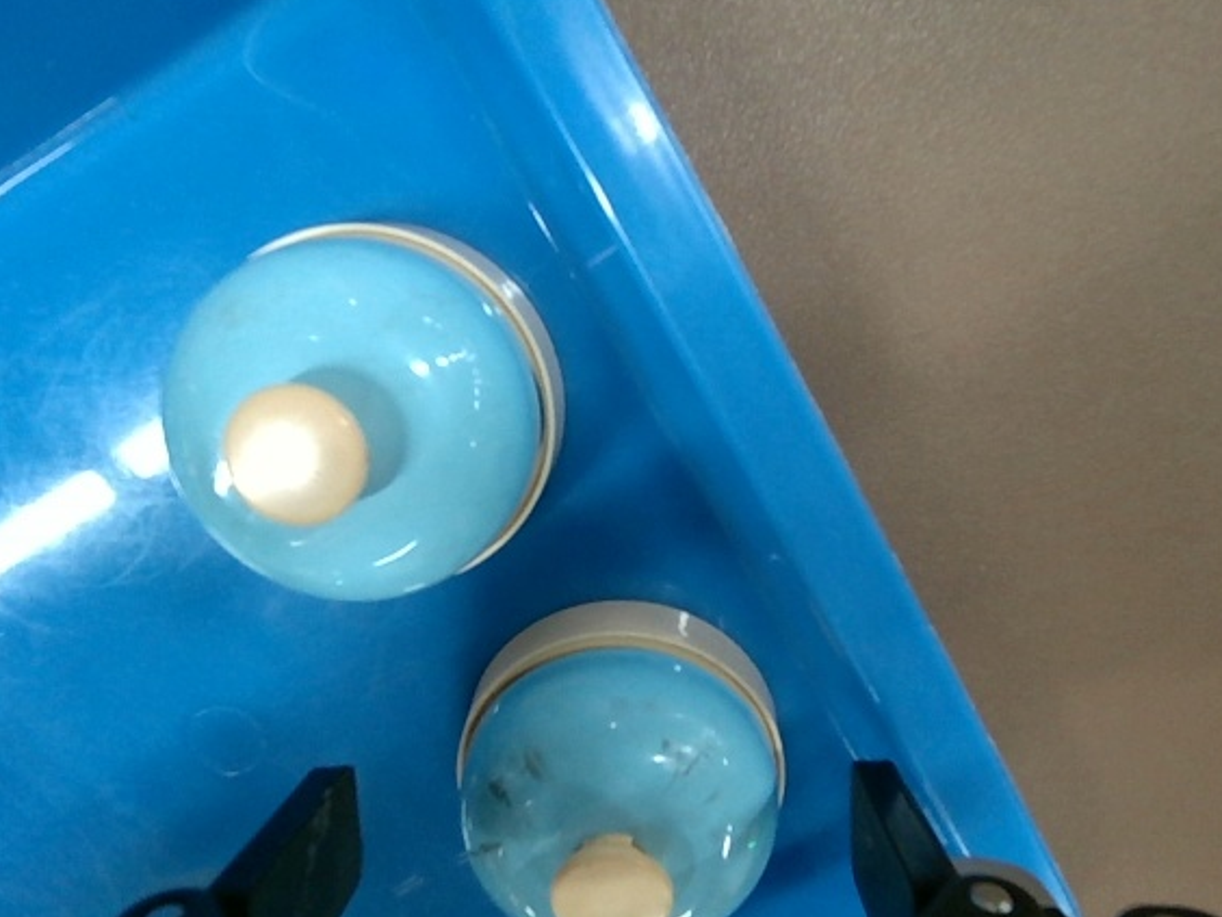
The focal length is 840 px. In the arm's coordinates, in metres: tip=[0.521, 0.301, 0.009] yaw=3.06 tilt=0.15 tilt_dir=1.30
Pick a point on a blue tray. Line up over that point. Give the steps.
Blue tray: at (174, 111)
Spot straight below the gripper: (604, 779)
Offset right in the picture ≈ -0.070 m
Offset up in the picture ≈ 0.124 m
Picture right, in the arm's axes = (cos(yaw), sin(yaw)) = (cos(3.06), sin(3.06)) = (-0.997, 0.082)
Picture up, in the arm's axes = (-sin(yaw), cos(yaw)) = (-0.082, -0.997)
Move = offset right · picture right + offset up · picture up = -0.070 · (-0.997, 0.082) + 0.124 · (-0.082, -0.997) = (0.060, -0.129) m
Target = tip + move = (0.521, 0.301) + (0.060, -0.129) = (0.581, 0.172) m
Distance to move = √(0.060² + (-0.129)²) = 0.142 m
Lined up to begin with (within 0.02 m)? 0.142 ≥ 0.02, so no
